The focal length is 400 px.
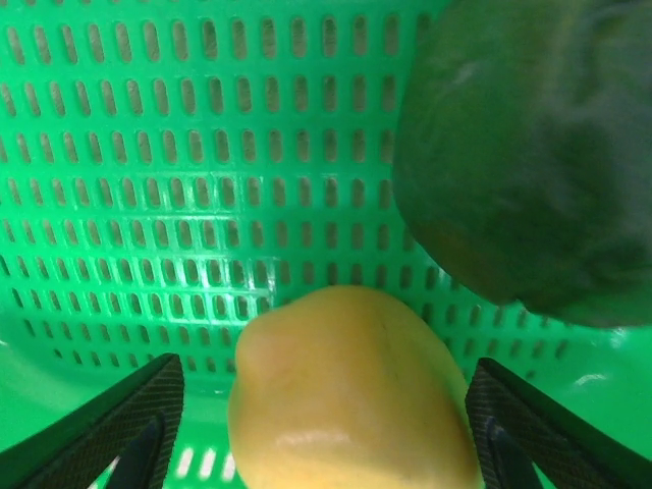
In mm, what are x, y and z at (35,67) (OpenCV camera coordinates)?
(-69, -42, 95)

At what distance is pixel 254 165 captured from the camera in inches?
3.96

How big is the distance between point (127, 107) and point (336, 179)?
0.177ft

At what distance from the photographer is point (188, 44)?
90 millimetres

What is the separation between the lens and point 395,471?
7.7 centimetres

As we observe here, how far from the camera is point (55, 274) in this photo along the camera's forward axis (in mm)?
119

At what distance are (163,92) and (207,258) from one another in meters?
0.044

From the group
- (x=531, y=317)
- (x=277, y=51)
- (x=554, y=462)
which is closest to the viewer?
(x=554, y=462)

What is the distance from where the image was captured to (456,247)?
0.222 feet

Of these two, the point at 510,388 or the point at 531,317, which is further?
the point at 531,317

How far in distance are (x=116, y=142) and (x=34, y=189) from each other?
3.0cm

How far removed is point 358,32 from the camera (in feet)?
0.282

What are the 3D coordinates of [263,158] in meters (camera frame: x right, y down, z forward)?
(-0.015, -0.021, 0.100)

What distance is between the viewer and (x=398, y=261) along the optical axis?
108 millimetres

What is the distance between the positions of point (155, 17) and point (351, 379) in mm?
89

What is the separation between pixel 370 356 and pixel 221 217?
0.174 feet

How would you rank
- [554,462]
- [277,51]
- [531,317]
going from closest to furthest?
1. [554,462]
2. [277,51]
3. [531,317]

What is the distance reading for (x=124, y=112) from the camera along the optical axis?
0.320ft

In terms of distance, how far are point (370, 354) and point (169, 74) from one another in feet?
0.257

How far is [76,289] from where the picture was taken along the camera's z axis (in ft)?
0.397

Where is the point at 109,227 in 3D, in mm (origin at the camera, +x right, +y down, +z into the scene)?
(-60, -4, 111)

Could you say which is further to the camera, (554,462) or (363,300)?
(363,300)
